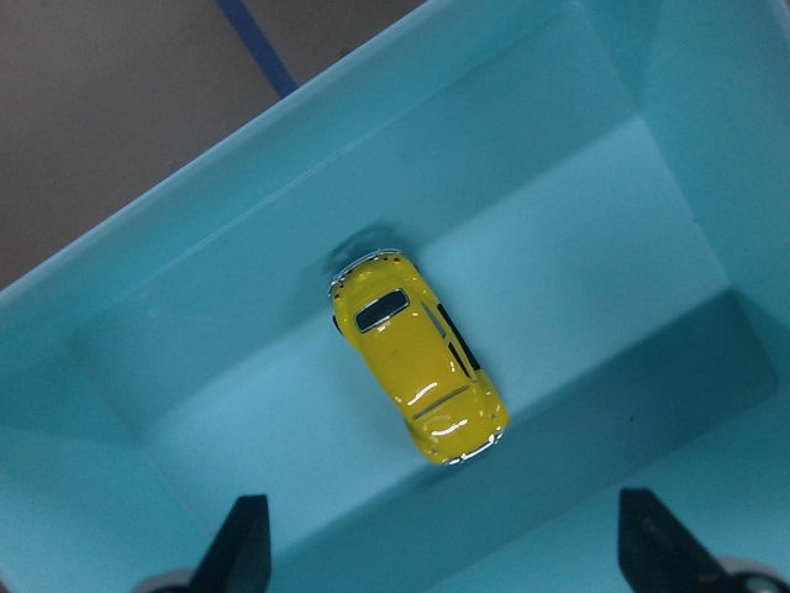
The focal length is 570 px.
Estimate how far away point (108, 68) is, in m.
0.27
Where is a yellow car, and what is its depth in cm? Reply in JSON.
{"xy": [390, 315], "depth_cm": 24.8}
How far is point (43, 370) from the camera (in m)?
0.27
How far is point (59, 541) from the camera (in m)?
0.23
